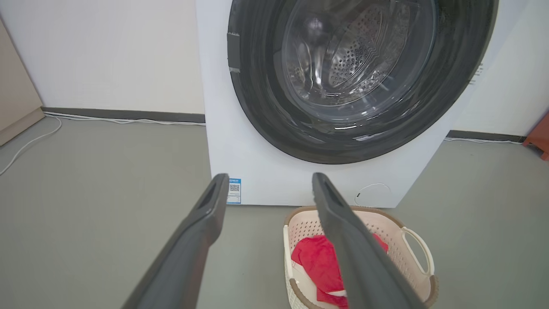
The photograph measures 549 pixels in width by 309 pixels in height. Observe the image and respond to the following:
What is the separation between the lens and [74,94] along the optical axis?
1083 millimetres

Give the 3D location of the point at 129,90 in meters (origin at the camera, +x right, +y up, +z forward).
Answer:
(-0.759, 0.391, 1.089)

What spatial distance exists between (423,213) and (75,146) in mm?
1413

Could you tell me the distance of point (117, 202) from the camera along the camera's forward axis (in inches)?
26.51

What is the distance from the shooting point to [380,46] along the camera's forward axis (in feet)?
1.477

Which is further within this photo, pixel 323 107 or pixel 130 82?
pixel 130 82

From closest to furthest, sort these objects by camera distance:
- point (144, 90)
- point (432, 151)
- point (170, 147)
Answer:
point (432, 151) → point (170, 147) → point (144, 90)

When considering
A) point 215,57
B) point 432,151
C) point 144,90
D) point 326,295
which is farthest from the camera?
point 144,90

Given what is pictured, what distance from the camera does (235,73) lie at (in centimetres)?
42.8

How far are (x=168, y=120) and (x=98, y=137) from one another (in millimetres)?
347

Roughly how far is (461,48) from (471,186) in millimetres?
770

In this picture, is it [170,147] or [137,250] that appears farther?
[170,147]

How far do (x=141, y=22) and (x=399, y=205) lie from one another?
51.70 inches

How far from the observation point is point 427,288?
41.4 centimetres

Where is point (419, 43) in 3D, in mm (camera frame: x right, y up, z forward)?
(309, 257, 433)

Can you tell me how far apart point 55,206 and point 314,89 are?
0.851m

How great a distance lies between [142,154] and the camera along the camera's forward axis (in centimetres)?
88.2

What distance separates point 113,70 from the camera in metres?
1.021

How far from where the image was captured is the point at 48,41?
913mm

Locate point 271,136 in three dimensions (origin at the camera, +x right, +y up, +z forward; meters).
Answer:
(-0.006, 0.068, 0.508)

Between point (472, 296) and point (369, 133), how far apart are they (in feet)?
1.682

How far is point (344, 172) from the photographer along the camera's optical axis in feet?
2.023

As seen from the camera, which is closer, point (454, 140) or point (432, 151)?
point (432, 151)
